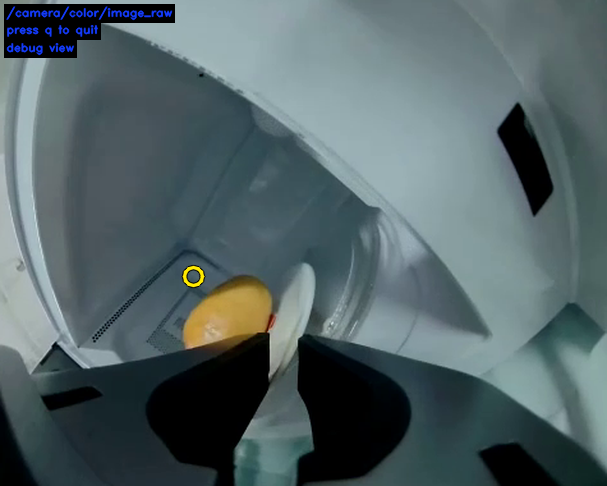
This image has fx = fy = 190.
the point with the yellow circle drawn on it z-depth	34.8 cm.
